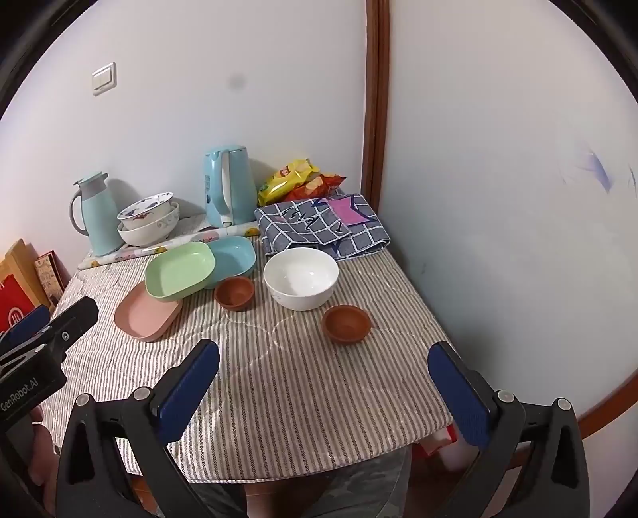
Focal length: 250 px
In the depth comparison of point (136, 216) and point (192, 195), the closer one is point (136, 216).
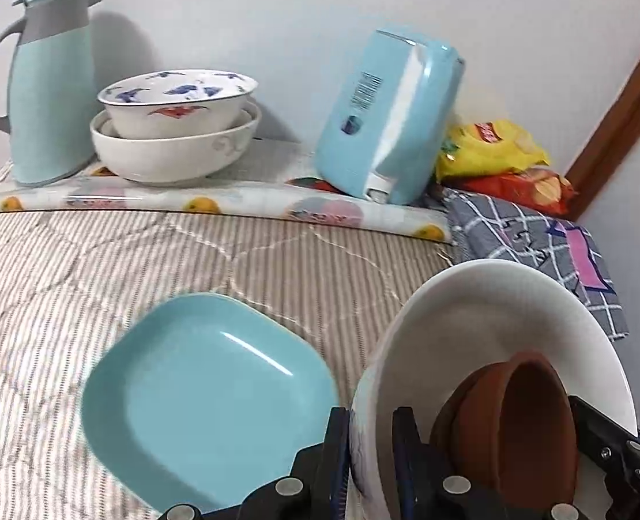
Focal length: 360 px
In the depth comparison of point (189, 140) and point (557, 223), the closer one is point (189, 140).
